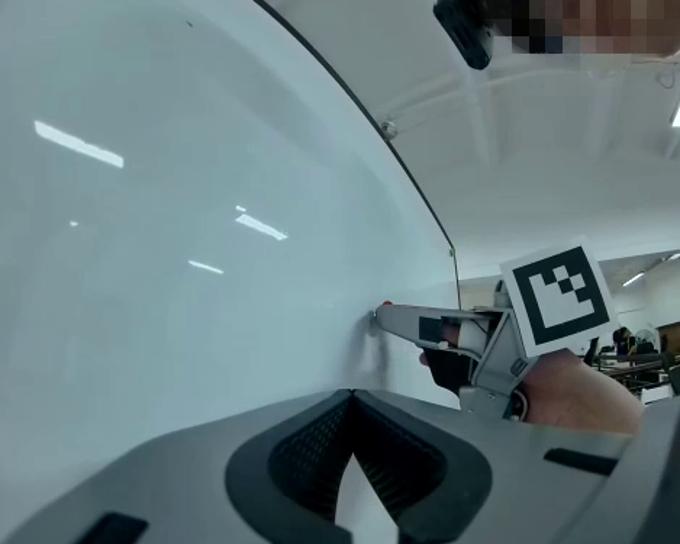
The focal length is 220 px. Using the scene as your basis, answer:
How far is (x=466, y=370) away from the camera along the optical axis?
17.4 cm

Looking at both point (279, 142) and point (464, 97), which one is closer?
point (279, 142)

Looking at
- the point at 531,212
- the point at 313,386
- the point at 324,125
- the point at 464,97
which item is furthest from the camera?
the point at 531,212

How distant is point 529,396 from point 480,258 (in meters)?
2.592

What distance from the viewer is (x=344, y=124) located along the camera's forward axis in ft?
0.853

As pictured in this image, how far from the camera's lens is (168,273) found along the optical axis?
3.88 inches

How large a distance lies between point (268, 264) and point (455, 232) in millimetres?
2710

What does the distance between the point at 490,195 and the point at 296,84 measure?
102.14 inches

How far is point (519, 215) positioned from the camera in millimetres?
1890

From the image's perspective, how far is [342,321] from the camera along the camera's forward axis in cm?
20.1

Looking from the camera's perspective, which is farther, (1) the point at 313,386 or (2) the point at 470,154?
(2) the point at 470,154

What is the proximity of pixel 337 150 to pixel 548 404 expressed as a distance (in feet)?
1.049

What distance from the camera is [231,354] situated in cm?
12.5

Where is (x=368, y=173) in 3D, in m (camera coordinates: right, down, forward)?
(0.039, -0.140, 0.293)

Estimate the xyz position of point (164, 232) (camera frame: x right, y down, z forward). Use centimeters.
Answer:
(-9.2, -2.1, 9.9)

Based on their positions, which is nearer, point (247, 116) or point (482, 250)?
point (247, 116)

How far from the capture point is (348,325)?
0.207 metres

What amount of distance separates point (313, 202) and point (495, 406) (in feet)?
0.734

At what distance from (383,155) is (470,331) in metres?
0.319

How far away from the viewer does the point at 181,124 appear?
4.23 inches

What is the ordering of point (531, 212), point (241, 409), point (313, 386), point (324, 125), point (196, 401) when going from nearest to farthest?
point (196, 401), point (241, 409), point (313, 386), point (324, 125), point (531, 212)

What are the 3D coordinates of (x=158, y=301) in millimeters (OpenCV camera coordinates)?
(-90, 13, 93)

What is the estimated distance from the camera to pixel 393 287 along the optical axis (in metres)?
0.297
